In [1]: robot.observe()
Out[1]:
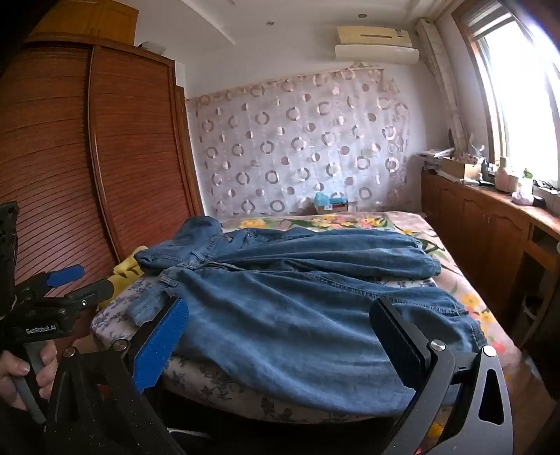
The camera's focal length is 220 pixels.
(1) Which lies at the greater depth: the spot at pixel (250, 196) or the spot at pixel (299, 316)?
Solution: That's the spot at pixel (250, 196).
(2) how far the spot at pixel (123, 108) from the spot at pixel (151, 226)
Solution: ~72.4 centimetres
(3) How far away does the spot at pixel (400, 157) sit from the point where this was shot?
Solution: About 162.2 centimetres from the camera.
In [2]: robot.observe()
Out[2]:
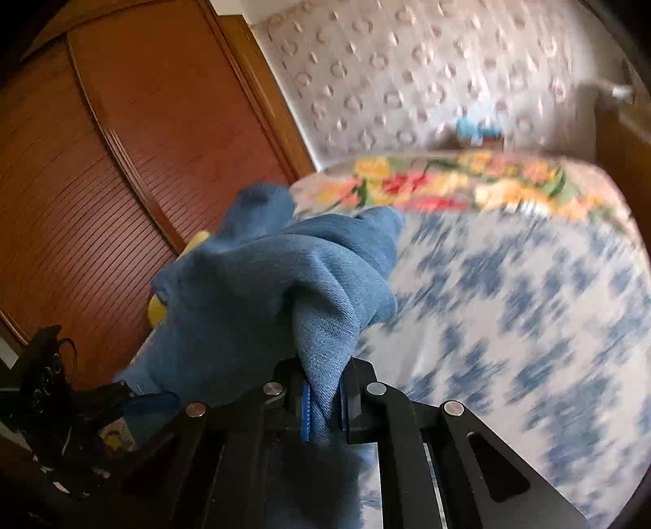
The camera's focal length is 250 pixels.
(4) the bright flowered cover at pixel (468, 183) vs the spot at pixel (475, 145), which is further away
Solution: That would be the spot at pixel (475, 145).
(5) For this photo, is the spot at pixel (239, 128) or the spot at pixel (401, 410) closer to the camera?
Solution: The spot at pixel (401, 410) is nearer.
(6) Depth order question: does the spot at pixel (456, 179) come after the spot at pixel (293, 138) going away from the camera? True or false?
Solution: False.
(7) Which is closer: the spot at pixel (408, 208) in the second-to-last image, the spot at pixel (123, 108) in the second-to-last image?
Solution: Pretty sure it's the spot at pixel (123, 108) in the second-to-last image.
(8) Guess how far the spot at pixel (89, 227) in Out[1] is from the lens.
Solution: I'd estimate 72.9 centimetres.
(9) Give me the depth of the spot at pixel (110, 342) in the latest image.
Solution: 59.9 centimetres.
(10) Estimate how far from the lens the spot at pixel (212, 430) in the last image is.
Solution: Around 5.9 centimetres.
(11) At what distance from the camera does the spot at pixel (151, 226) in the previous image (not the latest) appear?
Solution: 112.5 centimetres from the camera.
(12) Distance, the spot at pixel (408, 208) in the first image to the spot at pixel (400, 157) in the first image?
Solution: I'd say 47.3 centimetres.
